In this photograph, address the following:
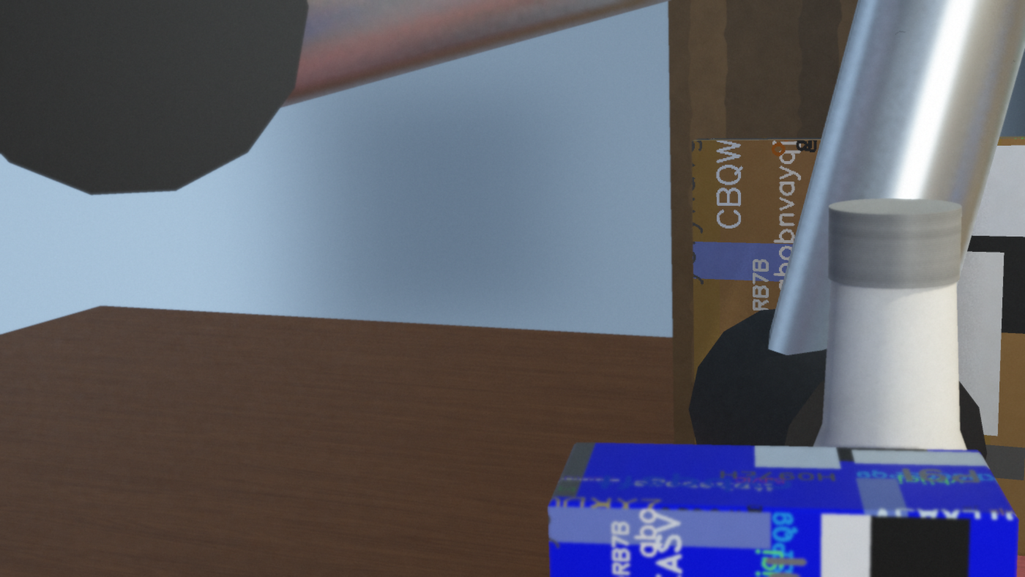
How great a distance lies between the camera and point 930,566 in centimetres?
23.8

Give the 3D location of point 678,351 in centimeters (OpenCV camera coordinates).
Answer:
(47.0, 17.9, 363.2)

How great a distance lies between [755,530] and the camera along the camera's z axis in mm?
242

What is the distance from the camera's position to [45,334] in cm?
566.9

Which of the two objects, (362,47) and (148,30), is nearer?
(148,30)

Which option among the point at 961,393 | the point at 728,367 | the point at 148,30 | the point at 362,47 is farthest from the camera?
the point at 728,367

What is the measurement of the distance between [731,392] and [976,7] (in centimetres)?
16.8

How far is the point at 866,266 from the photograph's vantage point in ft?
0.960

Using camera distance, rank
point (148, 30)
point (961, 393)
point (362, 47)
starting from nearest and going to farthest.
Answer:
point (148, 30) < point (362, 47) < point (961, 393)

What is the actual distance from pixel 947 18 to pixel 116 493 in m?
3.382

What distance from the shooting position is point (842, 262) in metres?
0.298

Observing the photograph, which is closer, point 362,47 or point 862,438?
point 862,438

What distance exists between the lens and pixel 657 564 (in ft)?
0.810

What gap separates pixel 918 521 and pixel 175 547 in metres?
3.083

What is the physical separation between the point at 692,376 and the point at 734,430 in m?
3.169

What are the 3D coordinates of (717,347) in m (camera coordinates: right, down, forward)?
(0.085, 0.025, 0.534)

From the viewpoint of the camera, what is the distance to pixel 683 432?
144.50 inches

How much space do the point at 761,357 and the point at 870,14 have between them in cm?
13.5

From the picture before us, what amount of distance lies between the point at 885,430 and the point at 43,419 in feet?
14.267

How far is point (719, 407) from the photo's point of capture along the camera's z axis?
0.511m

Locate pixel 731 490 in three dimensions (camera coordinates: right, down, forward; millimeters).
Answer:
(43, 40, 251)

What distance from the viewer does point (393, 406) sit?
14.110 ft
